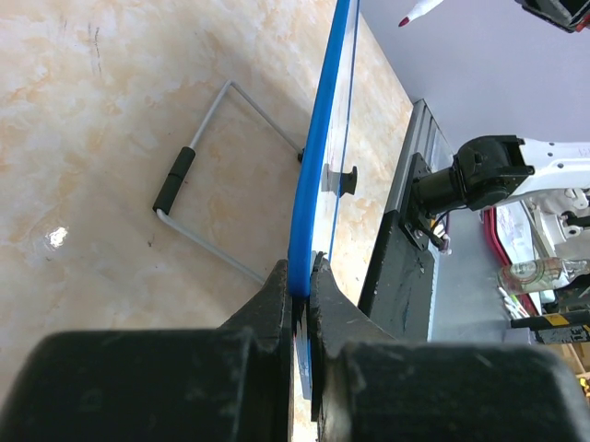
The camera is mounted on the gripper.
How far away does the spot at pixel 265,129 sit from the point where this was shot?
That's 34.0 centimeters.
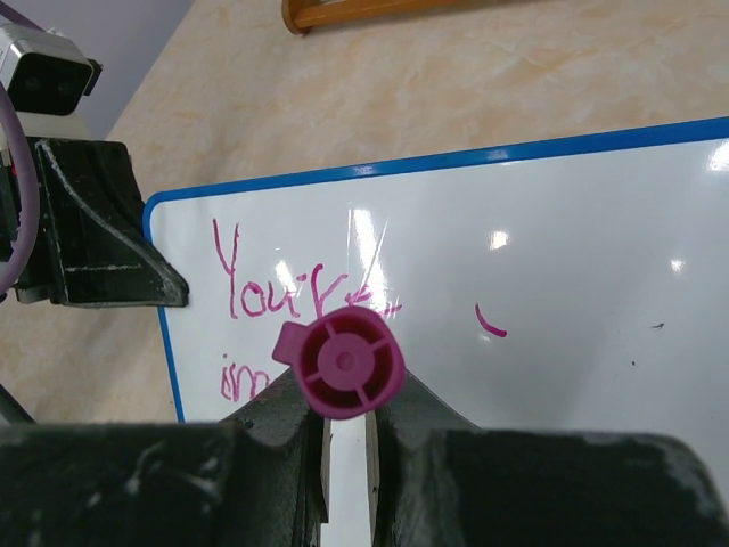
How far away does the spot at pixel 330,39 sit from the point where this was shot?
That's 47.6 centimeters.
